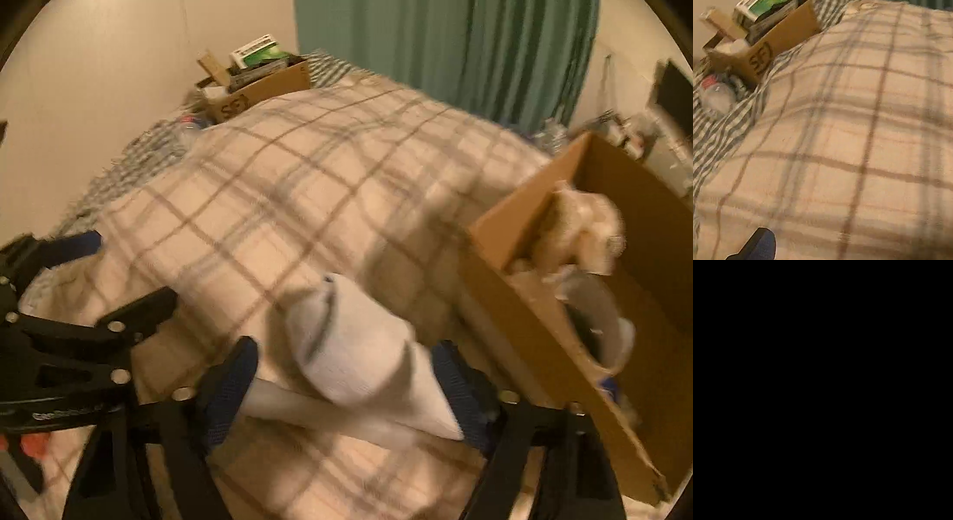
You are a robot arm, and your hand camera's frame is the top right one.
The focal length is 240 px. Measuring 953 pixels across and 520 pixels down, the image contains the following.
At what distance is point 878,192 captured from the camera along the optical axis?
142 mm

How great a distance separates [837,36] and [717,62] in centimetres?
29.1

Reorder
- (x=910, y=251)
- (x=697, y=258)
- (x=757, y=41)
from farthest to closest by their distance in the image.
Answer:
(x=757, y=41) → (x=697, y=258) → (x=910, y=251)

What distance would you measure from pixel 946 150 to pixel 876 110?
0.210ft

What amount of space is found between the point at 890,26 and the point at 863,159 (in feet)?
0.786

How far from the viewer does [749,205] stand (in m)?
0.155

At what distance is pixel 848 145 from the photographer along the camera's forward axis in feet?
0.559

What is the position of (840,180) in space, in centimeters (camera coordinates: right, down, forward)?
(1.1, 3.3, 15.2)

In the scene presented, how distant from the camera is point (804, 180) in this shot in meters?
0.158

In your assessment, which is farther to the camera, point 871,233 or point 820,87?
point 820,87

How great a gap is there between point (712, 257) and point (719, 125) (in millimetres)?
280

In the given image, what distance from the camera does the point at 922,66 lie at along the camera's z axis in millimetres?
217

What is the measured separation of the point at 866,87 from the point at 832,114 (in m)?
0.040

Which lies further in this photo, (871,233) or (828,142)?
(828,142)

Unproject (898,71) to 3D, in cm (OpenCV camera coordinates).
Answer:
(7.0, -5.8, 21.4)

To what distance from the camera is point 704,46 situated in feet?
1.467

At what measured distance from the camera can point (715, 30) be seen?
0.409 m

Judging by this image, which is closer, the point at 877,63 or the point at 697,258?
the point at 697,258

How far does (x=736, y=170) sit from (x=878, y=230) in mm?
122

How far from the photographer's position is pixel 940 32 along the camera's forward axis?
0.311m

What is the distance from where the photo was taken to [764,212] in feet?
0.486

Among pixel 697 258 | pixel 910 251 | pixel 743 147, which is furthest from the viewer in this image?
pixel 743 147

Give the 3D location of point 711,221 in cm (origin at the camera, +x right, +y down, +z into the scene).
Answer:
(-8.9, 6.5, 15.8)
